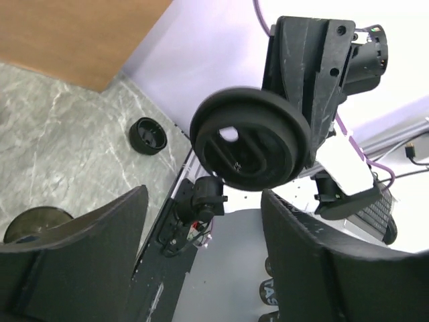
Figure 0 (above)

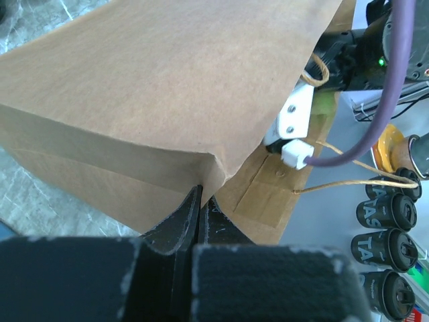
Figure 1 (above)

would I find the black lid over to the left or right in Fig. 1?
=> right
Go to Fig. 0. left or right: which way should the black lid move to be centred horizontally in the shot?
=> right
